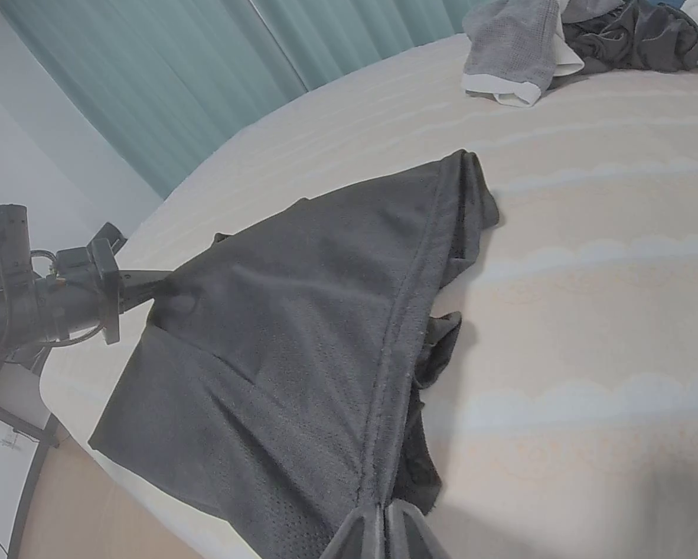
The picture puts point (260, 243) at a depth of 226 mm.
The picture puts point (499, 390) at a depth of 105 mm.
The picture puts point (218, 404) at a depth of 149 mm.
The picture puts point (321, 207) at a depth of 214 mm.
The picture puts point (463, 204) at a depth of 166 mm.
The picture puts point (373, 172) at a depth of 302 mm.
